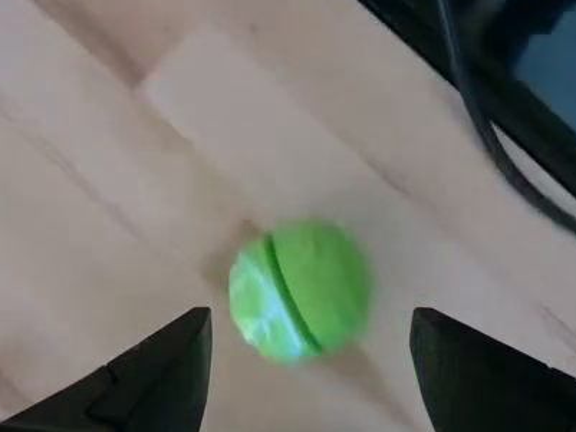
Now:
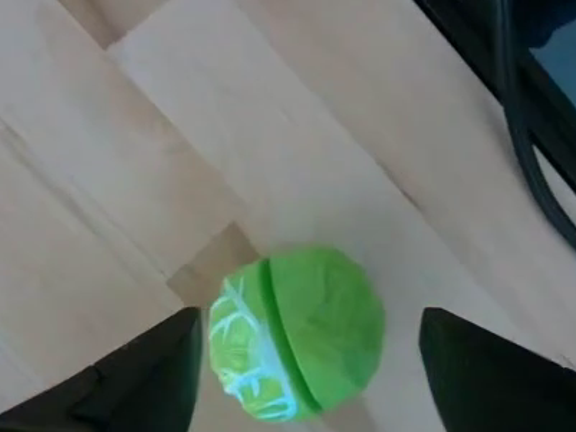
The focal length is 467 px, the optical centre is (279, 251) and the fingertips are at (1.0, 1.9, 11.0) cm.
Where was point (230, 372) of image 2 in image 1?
[246, 320]
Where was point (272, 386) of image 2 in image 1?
[280, 332]
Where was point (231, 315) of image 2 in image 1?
[244, 275]
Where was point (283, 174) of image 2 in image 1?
[280, 169]
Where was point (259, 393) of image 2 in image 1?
[270, 338]
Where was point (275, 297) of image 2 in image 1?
[277, 258]
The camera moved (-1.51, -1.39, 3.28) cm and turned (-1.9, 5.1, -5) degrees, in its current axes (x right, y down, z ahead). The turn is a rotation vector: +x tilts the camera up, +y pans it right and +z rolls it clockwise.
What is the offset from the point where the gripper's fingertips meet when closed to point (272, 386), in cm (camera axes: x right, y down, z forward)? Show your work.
In image 1: (280, 332)
Lens distortion: small
Corrected for the turn = (280, 332) rotated by (1.9, -5.1, 5) degrees = (232, 314)
Shift in y = 314 - 386 = -72 px
Pixels from centre = 314 - 251 = 63 px
Depth = (focal length · move down - pixels from centre · move ahead) / shift = (467 · (-1.39) - 63 · 3.28) / (-72) = (-649.13 - 206.64) / (-72) = -855.77 / (-72) = 11.9 cm
Right of the camera = (x - centre x) · depth / focal length = (272 - 279) · 11.9 / 467 = -0.2 cm
Down from the camera = (y - centre y) · depth / focal length = (386 - 251) · 11.9 / 467 = 3.4 cm
Offset = (right, down, depth) - fingertips = (-0.2, 3.4, 11.9) - (1.0, 1.9, 11.0) = (-1.2, 1.5, 0.9) cm
Would closing now pinch that exact spot? maybe
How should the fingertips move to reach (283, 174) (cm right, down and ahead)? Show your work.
In image 1: (280, 169)
Lens distortion: small
Corrected for the turn = (280, 169) rotated by (1.9, -5.1, 5) degrees = (246, 151)
Shift in x = 246 - 283 = -37 px
Pixels from centre = 246 - 279 = -33 px
Depth = (focal length · move right - pixels from centre · move ahead) / shift = (467 · (-1.51) - (-33) · 3.28) / (-37) = (-705.17 - (-108.24)) / (-37) = -596.93 / (-37) = 16.1 cm
Right of the camera = (x - centre x) · depth / focal length = (283 - 279) · 16.1 / 467 = 0.1 cm
Down from the camera = (y - centre y) · depth / focal length = (174 - 251) · 16.1 / 467 = -2.7 cm
Offset = (right, down, depth) - fingertips = (0.1, -2.7, 16.1) - (1.0, 1.9, 11.0) = (-0.9, -4.6, 5.1) cm
Would closing now pinch that exact spot? no
